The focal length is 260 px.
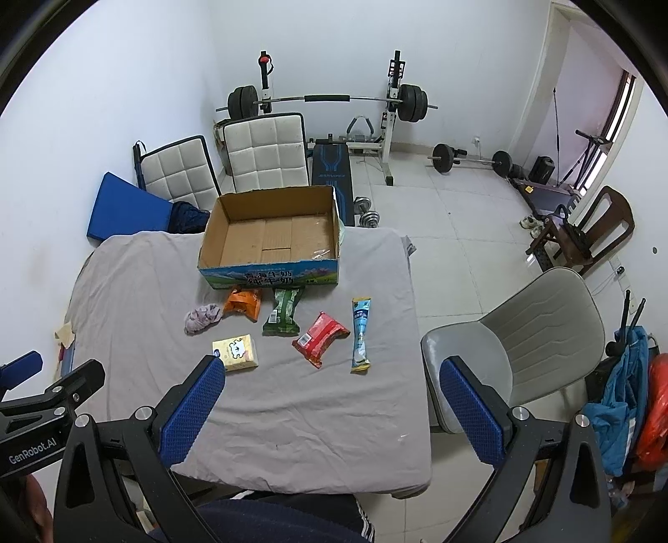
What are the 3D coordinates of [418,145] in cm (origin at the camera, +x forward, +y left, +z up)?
(201.8, -76.4, 124.7)

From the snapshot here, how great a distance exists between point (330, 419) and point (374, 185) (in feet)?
5.635

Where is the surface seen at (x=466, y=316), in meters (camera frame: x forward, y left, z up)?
(1.265, -0.718, -0.192)

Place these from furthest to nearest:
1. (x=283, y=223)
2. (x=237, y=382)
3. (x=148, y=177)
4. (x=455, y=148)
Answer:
(x=455, y=148)
(x=148, y=177)
(x=283, y=223)
(x=237, y=382)

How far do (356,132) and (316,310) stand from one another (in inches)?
73.61

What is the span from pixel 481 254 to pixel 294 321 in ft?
4.749

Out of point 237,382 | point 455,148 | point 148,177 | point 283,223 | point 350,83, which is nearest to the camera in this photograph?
point 237,382

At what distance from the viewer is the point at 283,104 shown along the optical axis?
1.626 m

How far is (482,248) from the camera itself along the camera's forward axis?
1520 millimetres

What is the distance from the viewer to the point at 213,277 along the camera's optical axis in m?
0.535

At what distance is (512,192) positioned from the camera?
189.7 cm

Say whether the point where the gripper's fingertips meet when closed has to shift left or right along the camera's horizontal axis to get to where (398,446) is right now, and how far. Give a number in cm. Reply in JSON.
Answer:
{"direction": "right", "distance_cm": 12.1}

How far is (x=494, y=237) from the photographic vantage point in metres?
1.585

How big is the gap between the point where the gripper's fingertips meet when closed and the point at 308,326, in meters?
0.407

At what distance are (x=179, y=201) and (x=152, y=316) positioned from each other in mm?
733

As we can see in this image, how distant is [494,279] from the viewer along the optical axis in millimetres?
1395

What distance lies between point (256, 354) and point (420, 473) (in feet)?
1.371

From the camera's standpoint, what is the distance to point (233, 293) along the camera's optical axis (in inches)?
21.55

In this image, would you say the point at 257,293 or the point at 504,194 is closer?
the point at 257,293

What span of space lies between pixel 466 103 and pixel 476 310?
1.736 meters

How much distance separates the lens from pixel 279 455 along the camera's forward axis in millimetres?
388

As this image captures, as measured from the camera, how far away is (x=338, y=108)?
1691 mm

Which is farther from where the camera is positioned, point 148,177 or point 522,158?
point 522,158

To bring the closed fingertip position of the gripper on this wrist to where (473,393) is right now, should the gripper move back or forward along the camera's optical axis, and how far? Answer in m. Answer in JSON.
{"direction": "back", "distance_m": 0.045}

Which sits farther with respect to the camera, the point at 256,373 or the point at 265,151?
the point at 265,151

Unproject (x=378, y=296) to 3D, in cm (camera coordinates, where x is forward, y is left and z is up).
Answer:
(56.9, -9.7, -3.3)

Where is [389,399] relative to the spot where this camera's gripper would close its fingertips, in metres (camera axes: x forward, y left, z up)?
(0.322, -0.103, -0.191)
